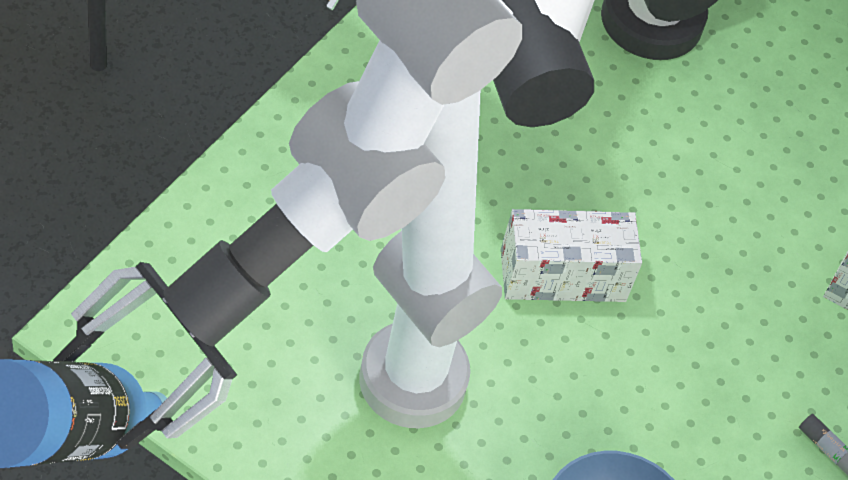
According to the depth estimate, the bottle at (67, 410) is 1.32 m from the camera.
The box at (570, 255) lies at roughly 1.87 m from the camera.
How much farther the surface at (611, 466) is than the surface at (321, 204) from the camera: 0.42 m.
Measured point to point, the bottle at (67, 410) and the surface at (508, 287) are 0.69 m apart.
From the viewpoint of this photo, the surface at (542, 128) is 2.06 m away.
